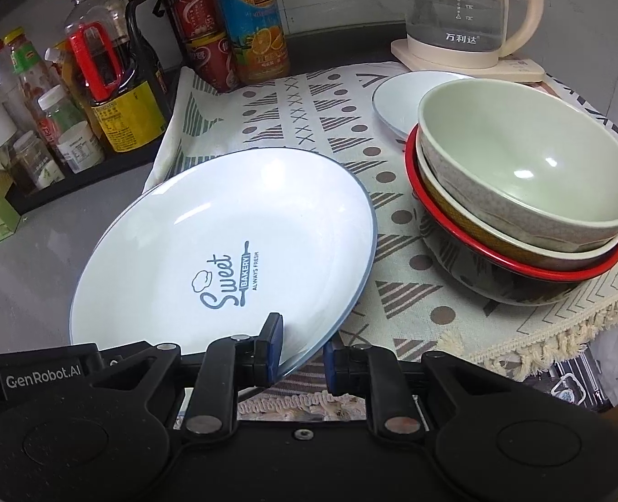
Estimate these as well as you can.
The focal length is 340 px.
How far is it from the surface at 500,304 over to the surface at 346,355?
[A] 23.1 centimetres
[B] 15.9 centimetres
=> [B]
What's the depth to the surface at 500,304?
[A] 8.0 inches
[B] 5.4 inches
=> [A]
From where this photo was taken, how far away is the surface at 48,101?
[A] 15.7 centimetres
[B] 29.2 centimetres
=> [B]
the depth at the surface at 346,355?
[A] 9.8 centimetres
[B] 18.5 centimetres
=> [A]
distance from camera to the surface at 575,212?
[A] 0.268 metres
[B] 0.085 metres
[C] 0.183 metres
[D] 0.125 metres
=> [C]
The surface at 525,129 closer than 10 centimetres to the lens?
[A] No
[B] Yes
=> [A]
